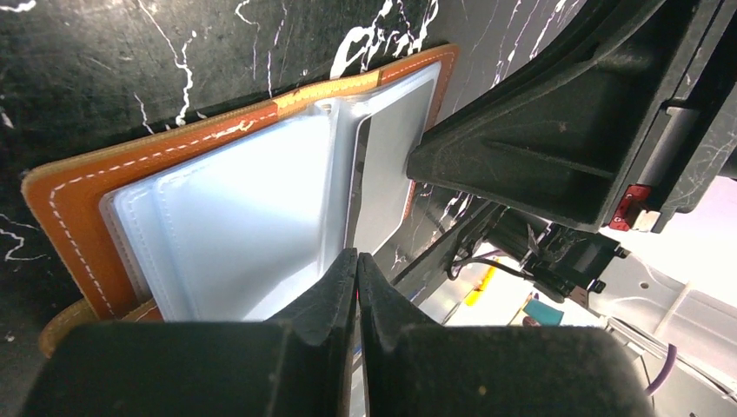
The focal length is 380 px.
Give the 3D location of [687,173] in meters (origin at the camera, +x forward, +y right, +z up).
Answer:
(0.124, 0.109, 0.013)

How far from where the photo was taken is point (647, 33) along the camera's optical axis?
120 millimetres

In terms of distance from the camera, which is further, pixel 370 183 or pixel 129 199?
pixel 370 183

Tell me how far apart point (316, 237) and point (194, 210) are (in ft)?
0.202

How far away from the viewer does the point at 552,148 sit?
0.488 feet

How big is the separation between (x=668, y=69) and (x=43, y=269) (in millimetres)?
179

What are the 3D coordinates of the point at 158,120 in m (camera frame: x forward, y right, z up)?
(0.084, -0.046, 0.021)

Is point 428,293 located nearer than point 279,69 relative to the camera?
No

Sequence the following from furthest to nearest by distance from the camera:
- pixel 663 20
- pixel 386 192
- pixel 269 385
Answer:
pixel 386 192
pixel 663 20
pixel 269 385

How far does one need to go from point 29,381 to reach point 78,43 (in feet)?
0.294

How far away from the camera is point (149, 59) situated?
7.5 centimetres

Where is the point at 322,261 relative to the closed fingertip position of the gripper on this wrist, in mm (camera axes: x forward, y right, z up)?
(18, -15, -4)

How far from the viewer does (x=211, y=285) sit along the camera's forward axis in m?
0.117

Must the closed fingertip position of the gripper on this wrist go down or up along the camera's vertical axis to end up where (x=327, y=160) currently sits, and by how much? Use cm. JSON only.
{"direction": "up", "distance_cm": 3.6}

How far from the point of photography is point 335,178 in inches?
5.54

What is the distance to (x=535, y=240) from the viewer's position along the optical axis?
443 mm

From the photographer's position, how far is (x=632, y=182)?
13.5 centimetres

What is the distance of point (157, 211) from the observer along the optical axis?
89 millimetres

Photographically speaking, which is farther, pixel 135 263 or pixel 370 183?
pixel 370 183

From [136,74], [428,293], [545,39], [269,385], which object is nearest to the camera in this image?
[269,385]

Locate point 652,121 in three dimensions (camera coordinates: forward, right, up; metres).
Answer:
(0.125, 0.098, 0.031)

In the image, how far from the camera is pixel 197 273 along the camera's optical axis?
0.359 ft

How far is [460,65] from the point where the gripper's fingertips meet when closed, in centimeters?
10.7

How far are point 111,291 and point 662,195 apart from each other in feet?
0.582

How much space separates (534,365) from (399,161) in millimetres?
143

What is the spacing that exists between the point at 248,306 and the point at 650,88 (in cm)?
15.7

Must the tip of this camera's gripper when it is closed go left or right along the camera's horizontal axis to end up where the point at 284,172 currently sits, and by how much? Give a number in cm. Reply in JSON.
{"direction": "left", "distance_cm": 2.2}
